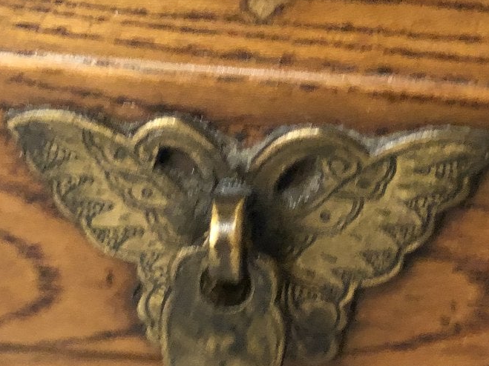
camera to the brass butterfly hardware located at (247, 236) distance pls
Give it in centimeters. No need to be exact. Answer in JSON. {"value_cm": 21}
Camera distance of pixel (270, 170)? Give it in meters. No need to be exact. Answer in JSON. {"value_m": 0.21}
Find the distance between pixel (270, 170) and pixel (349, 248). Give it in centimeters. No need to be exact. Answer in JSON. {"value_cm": 2}
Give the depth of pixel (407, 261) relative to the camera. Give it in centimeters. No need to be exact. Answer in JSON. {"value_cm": 22}
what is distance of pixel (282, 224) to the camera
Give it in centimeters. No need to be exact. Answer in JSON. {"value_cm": 21}
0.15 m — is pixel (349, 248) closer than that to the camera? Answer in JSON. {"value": false}
